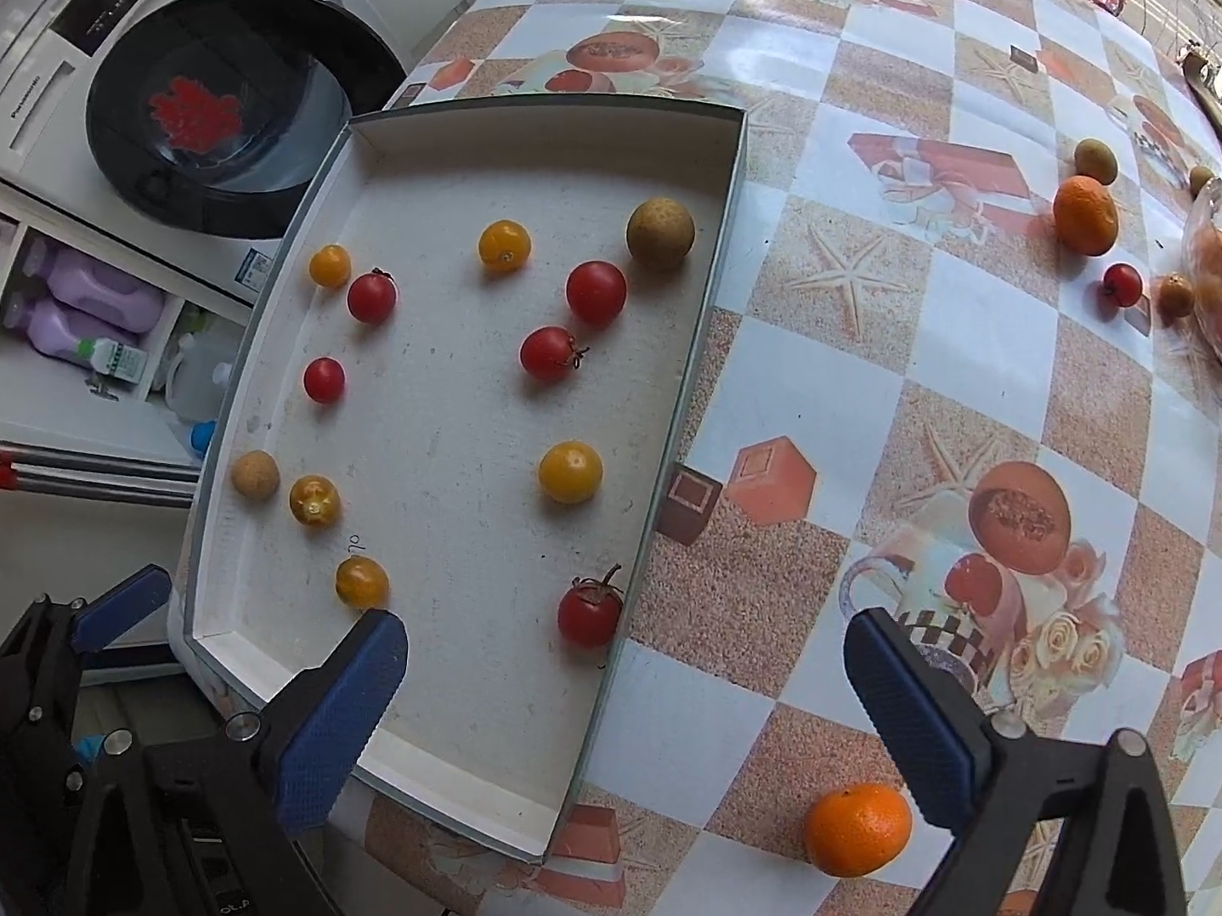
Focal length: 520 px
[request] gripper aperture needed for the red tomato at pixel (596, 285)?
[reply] 2.2 cm
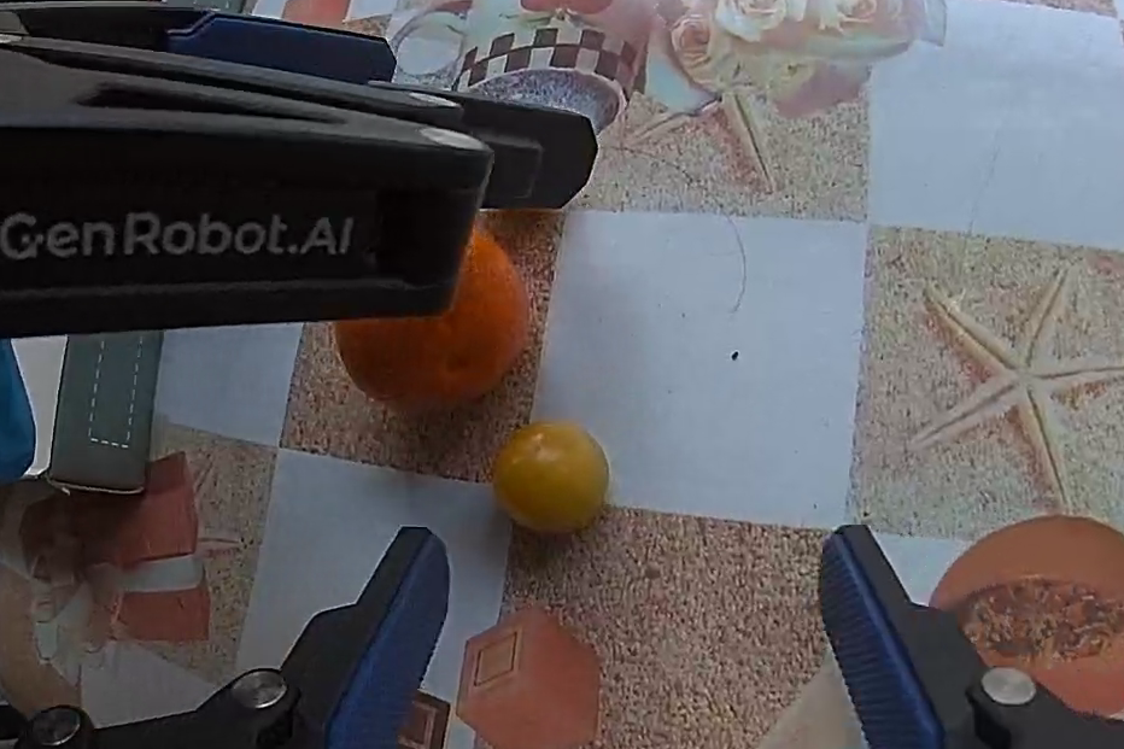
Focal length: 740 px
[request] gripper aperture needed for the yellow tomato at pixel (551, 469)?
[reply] 2.1 cm
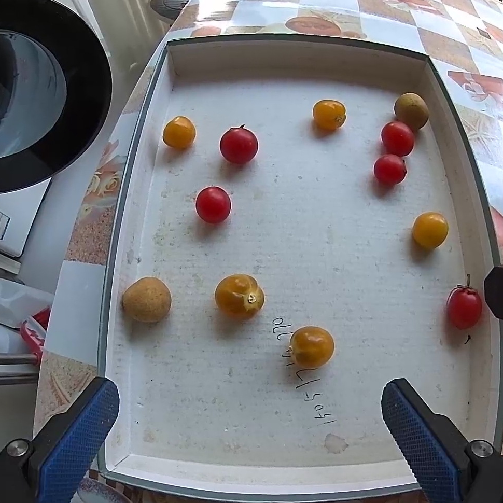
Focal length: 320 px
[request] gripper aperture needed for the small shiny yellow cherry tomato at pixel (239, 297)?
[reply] 2.4 cm
